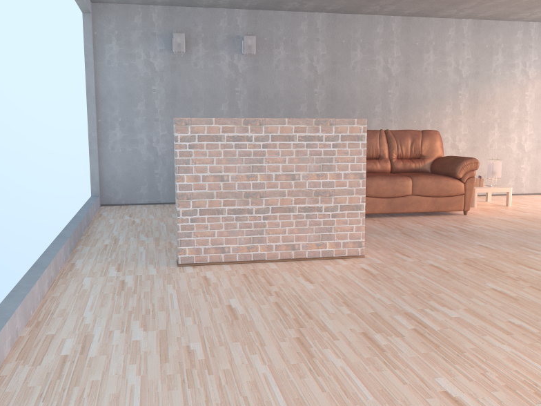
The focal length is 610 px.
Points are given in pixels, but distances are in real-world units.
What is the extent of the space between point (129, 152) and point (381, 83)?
11.4 feet

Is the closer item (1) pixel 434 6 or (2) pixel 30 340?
(2) pixel 30 340

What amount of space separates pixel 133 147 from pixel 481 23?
5048 mm

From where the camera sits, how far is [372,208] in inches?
263

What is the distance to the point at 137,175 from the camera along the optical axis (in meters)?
7.88

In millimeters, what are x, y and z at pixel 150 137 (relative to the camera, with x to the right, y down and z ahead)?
(-1524, -833, 7841)

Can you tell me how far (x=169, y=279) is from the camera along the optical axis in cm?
406

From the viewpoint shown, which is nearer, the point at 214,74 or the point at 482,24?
the point at 214,74

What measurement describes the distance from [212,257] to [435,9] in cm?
504

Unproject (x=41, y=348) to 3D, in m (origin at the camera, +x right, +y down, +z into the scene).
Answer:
(-1.04, 0.66, 2.80)

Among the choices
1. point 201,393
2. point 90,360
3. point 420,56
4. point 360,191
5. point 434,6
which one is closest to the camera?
point 201,393

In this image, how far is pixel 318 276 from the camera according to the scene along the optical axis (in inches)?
162

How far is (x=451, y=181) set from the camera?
680 centimetres

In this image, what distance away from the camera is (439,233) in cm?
576

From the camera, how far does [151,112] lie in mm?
7816

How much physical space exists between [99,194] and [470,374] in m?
6.15

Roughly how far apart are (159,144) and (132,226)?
1911 mm

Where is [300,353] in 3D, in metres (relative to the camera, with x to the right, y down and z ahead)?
(0.13, 0.67, 2.71)

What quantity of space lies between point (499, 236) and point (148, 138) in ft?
14.6

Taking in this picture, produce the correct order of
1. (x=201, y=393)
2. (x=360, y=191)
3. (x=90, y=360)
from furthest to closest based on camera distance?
(x=360, y=191)
(x=90, y=360)
(x=201, y=393)

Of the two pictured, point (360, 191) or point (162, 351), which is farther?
point (360, 191)

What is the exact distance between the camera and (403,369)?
251 centimetres

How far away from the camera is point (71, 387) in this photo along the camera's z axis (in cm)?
238
